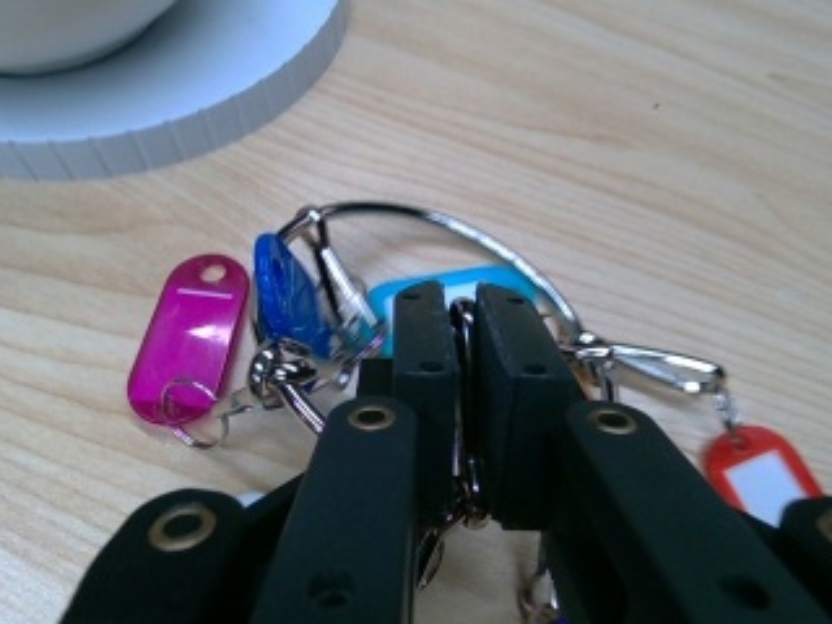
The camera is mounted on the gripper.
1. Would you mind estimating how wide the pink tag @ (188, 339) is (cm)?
2.3 cm.
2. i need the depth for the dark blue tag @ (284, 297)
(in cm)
12.1 cm.
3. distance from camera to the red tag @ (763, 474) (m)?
0.125 m.
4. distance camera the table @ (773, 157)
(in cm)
18.9 cm.
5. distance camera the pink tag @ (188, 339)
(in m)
0.133 m.
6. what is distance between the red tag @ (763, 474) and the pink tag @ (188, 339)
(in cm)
13.4 cm.
